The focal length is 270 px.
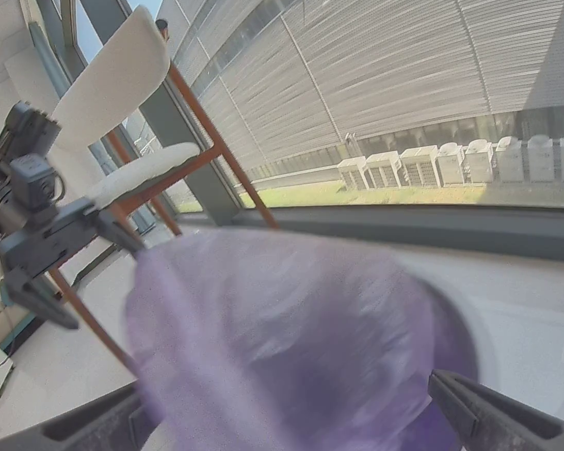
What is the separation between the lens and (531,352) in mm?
248

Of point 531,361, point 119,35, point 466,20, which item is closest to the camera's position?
point 531,361

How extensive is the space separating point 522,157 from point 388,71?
0.311 metres

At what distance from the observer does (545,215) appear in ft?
1.164

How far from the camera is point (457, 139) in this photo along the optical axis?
1.506 feet

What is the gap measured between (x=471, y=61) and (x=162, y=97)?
1.152 m

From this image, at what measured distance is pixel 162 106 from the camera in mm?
1093

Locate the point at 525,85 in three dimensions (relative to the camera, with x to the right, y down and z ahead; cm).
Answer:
(39.1, -24.0, 30.8)

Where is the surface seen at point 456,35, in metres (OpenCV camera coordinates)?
(0.290, -0.334, 0.349)

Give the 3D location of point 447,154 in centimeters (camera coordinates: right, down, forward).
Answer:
(34.2, -15.5, 49.3)

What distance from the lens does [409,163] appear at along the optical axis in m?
0.577

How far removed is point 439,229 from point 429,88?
28.4 cm

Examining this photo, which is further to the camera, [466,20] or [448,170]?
[448,170]

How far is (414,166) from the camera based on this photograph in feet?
1.873

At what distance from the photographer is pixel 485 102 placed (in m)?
0.378

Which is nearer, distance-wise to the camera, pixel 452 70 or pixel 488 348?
pixel 488 348

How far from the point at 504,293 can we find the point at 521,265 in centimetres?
7.4

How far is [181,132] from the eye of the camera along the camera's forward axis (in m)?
1.125

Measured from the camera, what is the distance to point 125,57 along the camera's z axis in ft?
1.669

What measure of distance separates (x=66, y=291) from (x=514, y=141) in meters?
0.968

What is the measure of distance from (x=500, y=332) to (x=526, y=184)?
0.944 ft

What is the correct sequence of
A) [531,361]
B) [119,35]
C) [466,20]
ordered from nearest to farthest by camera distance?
[531,361] → [466,20] → [119,35]

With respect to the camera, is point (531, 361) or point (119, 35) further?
point (119, 35)
